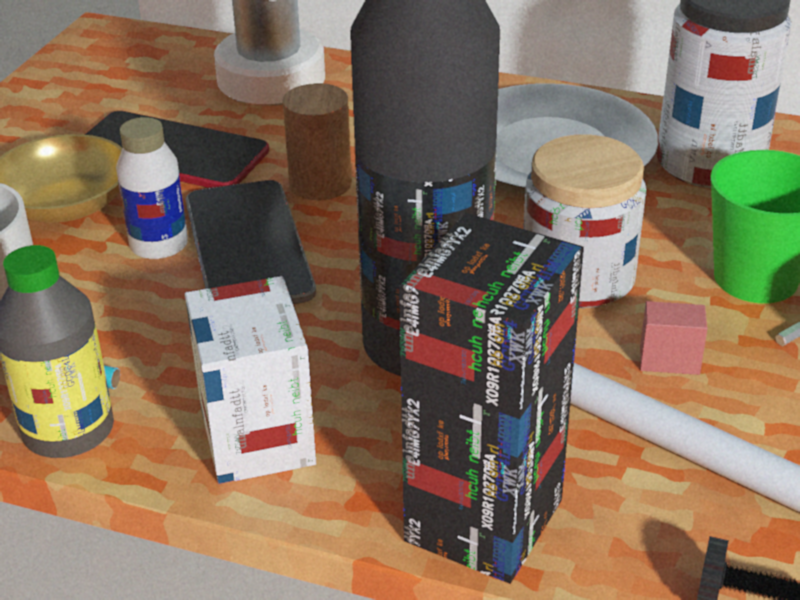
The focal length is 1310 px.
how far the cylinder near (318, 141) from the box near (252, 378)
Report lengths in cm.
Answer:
31.0 centimeters
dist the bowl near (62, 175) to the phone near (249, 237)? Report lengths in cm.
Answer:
18.8 centimeters
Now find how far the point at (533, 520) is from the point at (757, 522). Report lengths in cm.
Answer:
13.8 centimeters
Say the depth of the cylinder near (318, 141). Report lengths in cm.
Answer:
101.4 centimeters
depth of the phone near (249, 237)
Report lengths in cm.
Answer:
99.3 centimeters
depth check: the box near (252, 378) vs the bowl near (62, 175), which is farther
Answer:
the bowl
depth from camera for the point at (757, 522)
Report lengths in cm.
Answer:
76.7 centimeters
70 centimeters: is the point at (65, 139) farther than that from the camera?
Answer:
yes
